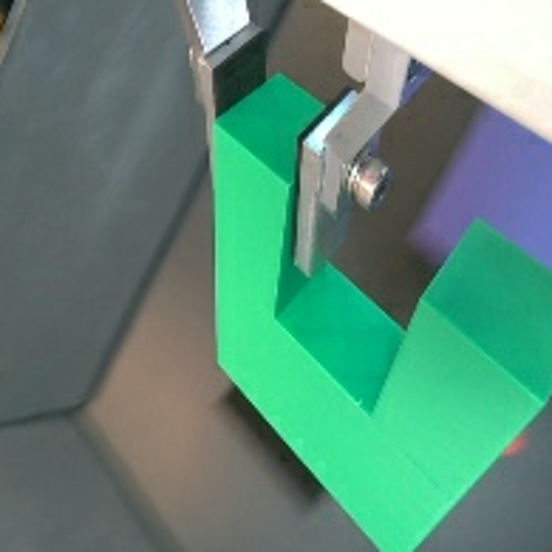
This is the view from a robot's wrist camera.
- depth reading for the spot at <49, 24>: 0.417 meters
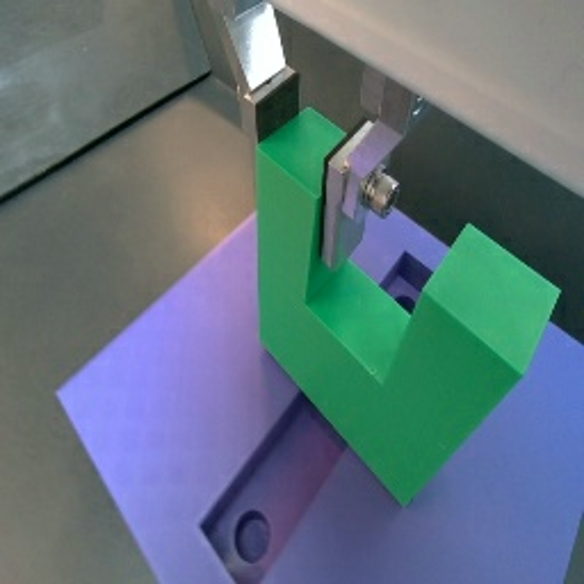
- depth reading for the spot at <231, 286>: 0.233 meters
